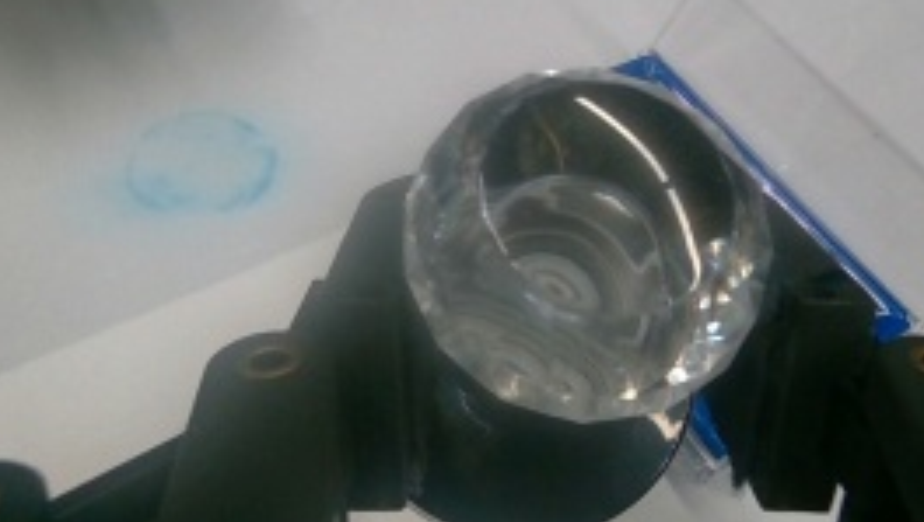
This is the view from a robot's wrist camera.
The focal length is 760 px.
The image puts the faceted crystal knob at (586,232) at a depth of 9.2 cm.
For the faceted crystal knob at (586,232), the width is 4.2 cm.
